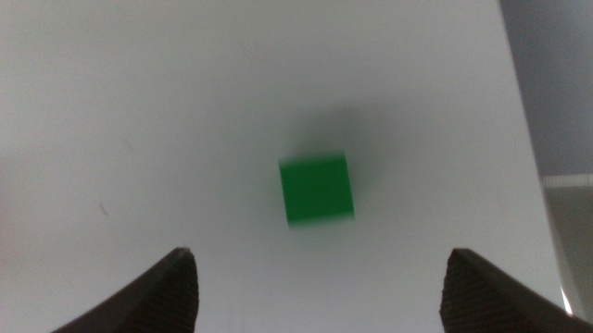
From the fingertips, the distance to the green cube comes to 18 cm.
